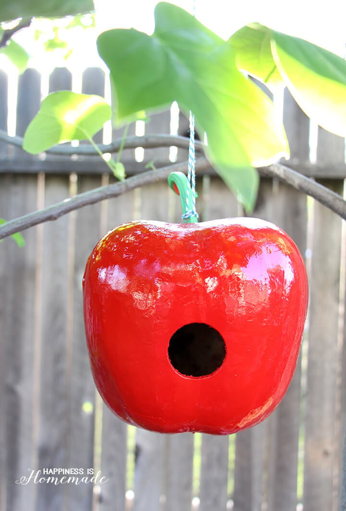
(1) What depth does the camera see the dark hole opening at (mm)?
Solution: ~586 mm.
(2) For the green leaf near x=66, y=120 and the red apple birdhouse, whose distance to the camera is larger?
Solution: The green leaf.
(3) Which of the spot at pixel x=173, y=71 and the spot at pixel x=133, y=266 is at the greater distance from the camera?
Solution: The spot at pixel x=133, y=266.
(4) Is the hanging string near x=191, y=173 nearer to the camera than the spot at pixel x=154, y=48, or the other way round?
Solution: The spot at pixel x=154, y=48.
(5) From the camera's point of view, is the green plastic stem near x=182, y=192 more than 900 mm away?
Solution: Nope.
